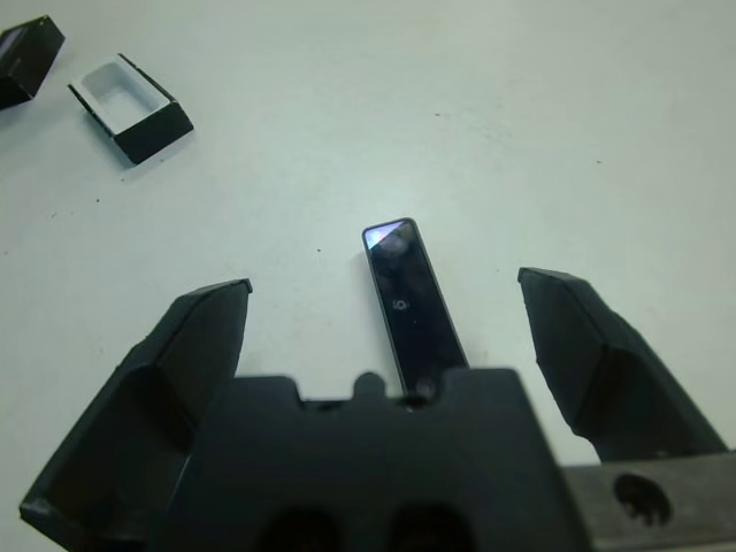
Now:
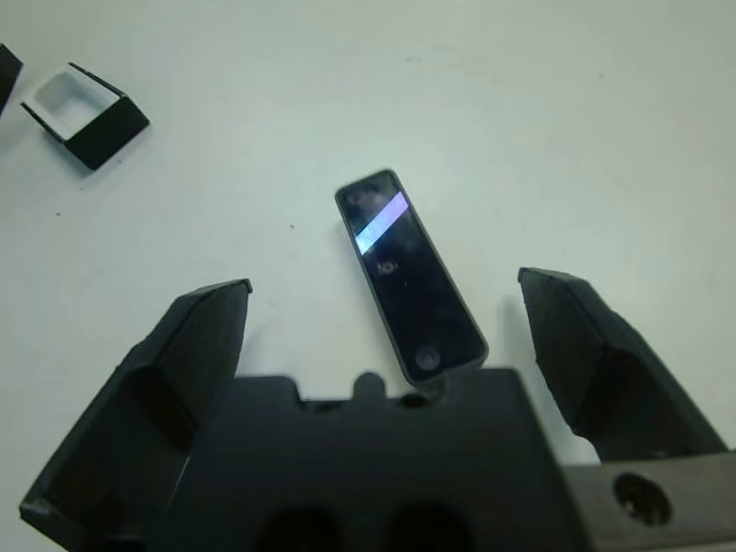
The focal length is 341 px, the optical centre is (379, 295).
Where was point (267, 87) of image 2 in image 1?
[307, 113]
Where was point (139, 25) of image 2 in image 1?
[188, 24]
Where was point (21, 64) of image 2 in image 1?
[63, 39]
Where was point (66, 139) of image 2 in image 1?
[115, 134]
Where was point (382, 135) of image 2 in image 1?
[408, 178]
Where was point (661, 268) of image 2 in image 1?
hidden
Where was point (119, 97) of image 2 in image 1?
[169, 101]
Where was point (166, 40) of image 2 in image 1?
[214, 45]
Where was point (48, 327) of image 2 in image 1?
[82, 309]
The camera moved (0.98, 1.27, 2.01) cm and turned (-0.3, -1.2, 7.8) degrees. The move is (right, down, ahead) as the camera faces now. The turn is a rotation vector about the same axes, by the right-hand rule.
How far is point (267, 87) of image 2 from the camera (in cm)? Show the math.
In image 1: (307, 113)
Lens distortion: small
Corrected for the turn = (307, 113) rotated by (0.3, 1.2, -7.8) degrees = (290, 123)
Disparity in y = 123 - 87 = 36 px
Pixels from centre = 123 - 295 = -172 px
Depth = (focal length * move down - pixels from centre * move ahead) / disparity = (341 * 1.27 - (-172) * 2.01) / 36 = (433.07 - (-345.72)) / 36 = 778.79 / 36 = 21.6 cm
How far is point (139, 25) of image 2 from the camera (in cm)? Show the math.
In image 1: (188, 24)
Lens distortion: too large to triangulate
Depth by eye ≈ 30.5 cm
